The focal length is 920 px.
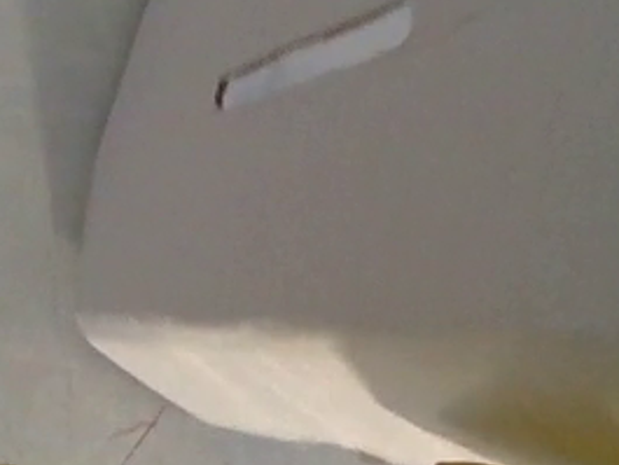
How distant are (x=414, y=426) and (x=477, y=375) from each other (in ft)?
0.082

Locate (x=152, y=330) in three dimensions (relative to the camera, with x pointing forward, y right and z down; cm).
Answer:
(12.8, -2.2, 1.4)

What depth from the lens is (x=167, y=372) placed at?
144 millimetres

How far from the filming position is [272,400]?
0.131 meters

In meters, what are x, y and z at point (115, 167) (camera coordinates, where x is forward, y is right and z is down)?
(0.152, -0.033, -0.011)

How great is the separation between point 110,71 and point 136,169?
28 mm

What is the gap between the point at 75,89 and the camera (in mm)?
159

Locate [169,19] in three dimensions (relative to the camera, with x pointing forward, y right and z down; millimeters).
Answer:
(155, -24, -37)

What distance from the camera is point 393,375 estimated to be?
94 millimetres

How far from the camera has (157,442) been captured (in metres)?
0.162

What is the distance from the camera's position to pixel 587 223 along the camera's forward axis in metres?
0.074

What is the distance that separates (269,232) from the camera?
0.355ft

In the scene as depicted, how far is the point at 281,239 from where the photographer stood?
0.347 ft

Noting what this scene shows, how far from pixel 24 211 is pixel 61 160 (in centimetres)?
1.1

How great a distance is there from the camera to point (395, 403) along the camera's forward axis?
10.1cm
